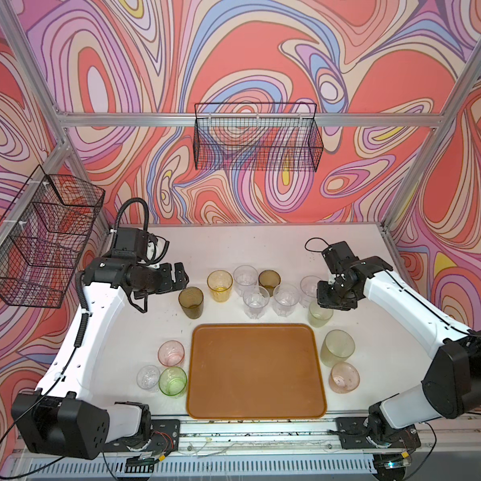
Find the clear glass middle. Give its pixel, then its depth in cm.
(286, 296), 96.9 cm
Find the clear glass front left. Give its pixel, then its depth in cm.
(255, 298), 97.8 cm
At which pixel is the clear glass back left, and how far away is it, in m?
(245, 277), 1.039 m
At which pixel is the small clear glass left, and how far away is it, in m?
(148, 376), 0.816 m
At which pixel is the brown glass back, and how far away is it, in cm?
(270, 279), 99.3 cm
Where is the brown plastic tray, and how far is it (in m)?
(238, 371), 0.855 m
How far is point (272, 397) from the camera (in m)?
0.803
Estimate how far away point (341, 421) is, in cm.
76.9
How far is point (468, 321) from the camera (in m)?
0.841
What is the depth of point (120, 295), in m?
0.502
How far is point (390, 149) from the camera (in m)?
1.015
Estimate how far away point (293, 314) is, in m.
0.968
